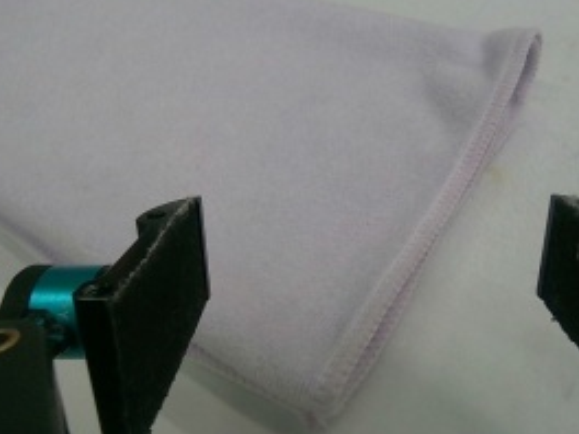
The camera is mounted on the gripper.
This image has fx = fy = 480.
**depth of the spot at (178, 88) relative to the spot at (257, 141), how much more
A rough figure will do.**
around 4 centimetres

**depth of the spot at (25, 25) relative to the spot at (281, 327), how much more
A rough figure will do.**
around 16 centimetres

**depth of the spot at (450, 123) relative to the spot at (435, 231), how much more
A rough figure will do.**
around 4 centimetres

**What's the depth of the spot at (512, 213) in this frame? A rough figure will do.**
around 17 centimetres

